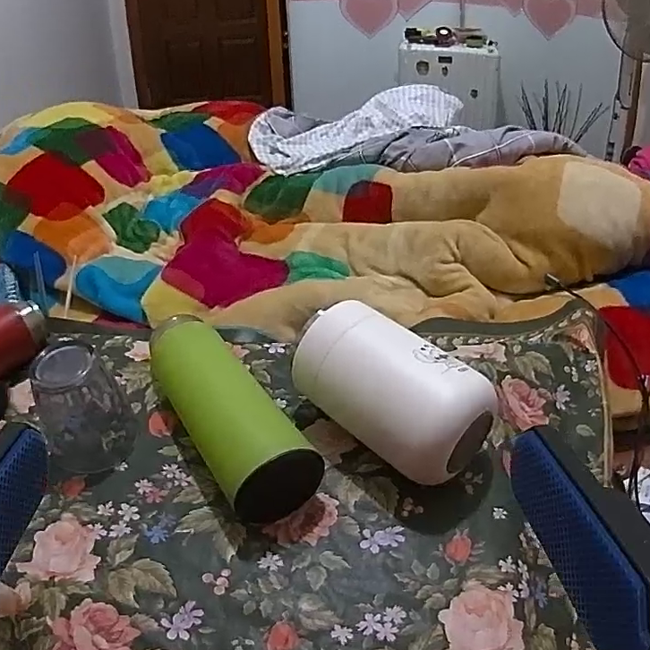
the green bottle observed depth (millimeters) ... 344
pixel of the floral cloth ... [256, 616]
